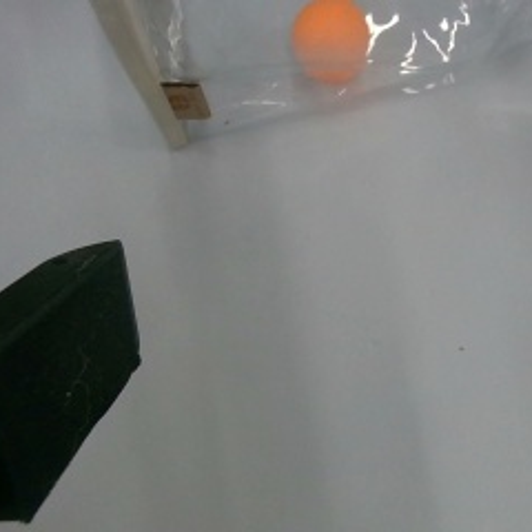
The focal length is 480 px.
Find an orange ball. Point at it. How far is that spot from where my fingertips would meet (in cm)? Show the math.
Where the fingertips would meet: pixel (376, 293), depth ≈ 11.2 cm
Orange ball: pixel (331, 27), depth ≈ 27.4 cm
Forward = object depth - fingertip depth = 27.4 - 11.2 = 16.2 cm
Right of the fingertips ≈ -1.3 cm
Down from the fingertips ≈ -14.2 cm
Straight-line distance = √(forward² + right² + down²) = √(16.2² + (-1.3)² + (-14.2)²) = 21.6 cm
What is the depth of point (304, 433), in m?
0.263
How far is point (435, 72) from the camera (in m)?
0.270
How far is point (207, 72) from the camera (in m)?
0.277
